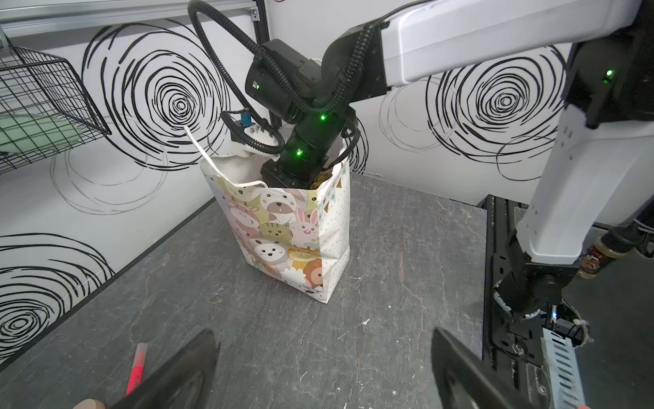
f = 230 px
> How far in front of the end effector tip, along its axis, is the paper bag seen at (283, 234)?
22.7cm forward.
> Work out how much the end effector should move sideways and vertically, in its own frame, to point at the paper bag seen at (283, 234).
You'd move 6.3cm to the left and 10.2cm down.
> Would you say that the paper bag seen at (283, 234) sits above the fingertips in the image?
Yes.
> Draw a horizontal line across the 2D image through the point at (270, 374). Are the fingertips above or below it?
The fingertips appear above the point at (270, 374) in the 2D image.
